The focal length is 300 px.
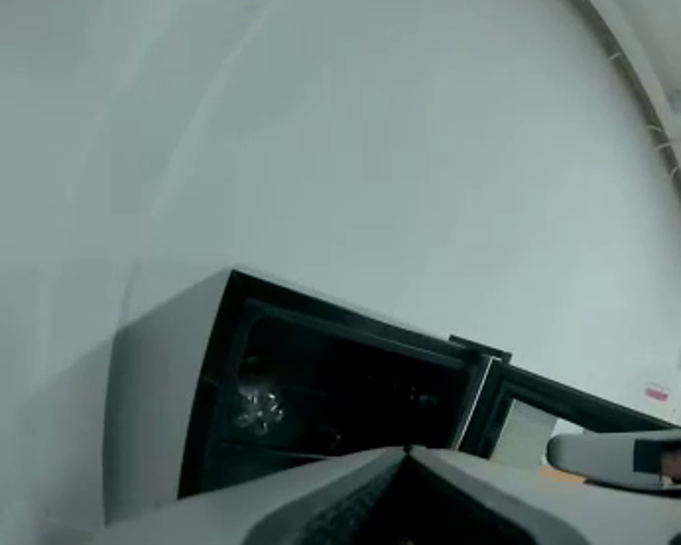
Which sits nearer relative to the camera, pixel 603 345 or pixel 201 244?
pixel 201 244

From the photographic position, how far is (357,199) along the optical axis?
68.6 cm

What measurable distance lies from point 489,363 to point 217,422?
35.1cm

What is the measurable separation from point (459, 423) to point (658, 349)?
8.478ft

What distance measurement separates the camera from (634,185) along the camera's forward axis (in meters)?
1.130

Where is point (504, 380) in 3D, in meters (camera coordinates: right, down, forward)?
(0.218, 0.145, 0.341)

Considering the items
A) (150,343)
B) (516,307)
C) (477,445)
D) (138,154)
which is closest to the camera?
(477,445)

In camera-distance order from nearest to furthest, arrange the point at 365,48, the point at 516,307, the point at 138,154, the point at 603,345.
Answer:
the point at 138,154, the point at 365,48, the point at 516,307, the point at 603,345

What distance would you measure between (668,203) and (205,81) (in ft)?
8.808

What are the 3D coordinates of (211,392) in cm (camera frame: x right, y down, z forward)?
(-13.2, 11.6, 27.8)

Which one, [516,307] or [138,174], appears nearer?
[138,174]

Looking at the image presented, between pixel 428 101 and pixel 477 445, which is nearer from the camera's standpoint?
pixel 477 445

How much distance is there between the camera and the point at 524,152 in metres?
0.840

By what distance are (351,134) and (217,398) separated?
607 millimetres

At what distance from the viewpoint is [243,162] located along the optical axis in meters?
0.604

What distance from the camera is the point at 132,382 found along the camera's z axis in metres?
0.556

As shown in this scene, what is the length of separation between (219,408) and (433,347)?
10.40 inches

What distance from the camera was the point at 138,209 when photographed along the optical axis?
19.70 inches

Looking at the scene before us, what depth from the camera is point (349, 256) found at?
689 millimetres

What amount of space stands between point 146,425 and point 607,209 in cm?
183.8

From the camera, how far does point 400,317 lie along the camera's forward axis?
0.739 metres

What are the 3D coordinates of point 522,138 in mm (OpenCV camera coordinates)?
(580, -464, 834)

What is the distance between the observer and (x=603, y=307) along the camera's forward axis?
3.543 ft
